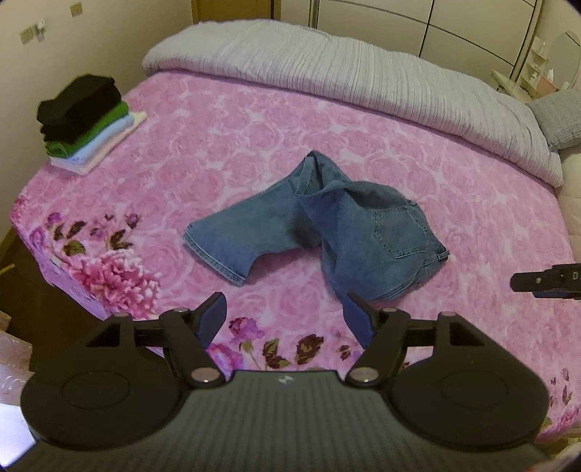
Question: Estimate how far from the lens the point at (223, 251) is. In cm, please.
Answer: 51.1 cm.

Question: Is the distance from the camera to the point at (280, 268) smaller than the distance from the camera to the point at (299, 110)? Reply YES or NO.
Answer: YES.

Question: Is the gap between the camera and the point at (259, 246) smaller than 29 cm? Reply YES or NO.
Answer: NO.

